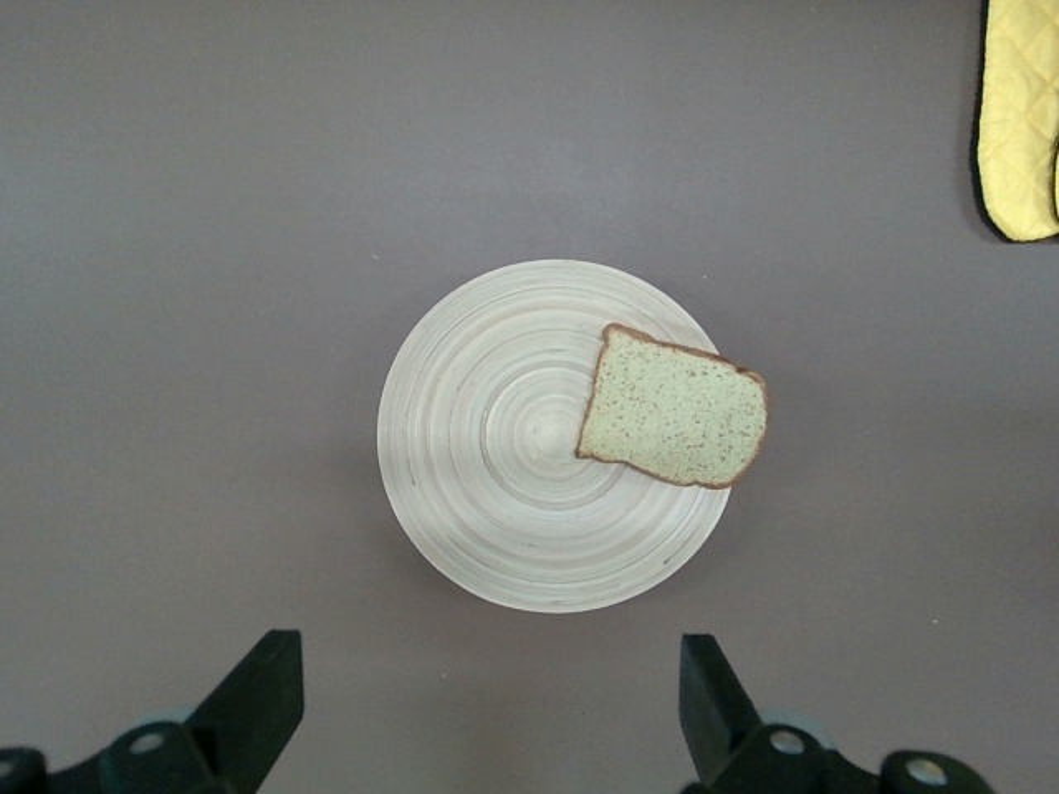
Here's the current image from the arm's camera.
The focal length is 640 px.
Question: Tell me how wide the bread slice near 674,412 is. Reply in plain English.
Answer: Maybe 14 centimetres.

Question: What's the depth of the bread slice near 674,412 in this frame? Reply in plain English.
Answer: About 52 centimetres from the camera.

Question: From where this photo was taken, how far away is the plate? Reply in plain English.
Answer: It's roughly 56 centimetres from the lens.

